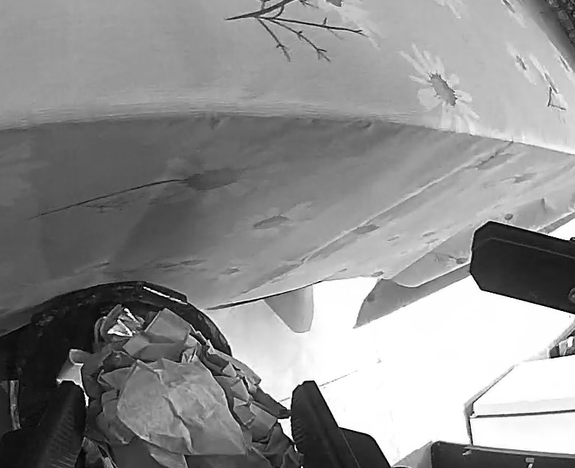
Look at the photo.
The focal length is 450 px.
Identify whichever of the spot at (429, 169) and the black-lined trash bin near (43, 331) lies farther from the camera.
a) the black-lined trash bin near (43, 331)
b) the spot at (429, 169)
a) the black-lined trash bin near (43, 331)
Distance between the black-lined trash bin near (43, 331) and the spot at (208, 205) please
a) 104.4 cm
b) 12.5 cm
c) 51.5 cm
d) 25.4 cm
d) 25.4 cm
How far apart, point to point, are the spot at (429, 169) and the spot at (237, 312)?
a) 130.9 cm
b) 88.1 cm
b) 88.1 cm
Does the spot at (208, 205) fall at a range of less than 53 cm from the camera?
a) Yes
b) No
a) Yes
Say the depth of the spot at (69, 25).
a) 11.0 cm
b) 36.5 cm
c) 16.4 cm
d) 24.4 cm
a) 11.0 cm
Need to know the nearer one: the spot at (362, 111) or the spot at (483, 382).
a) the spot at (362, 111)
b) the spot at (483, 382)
a) the spot at (362, 111)
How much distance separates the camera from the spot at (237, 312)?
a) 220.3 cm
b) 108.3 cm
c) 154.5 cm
b) 108.3 cm
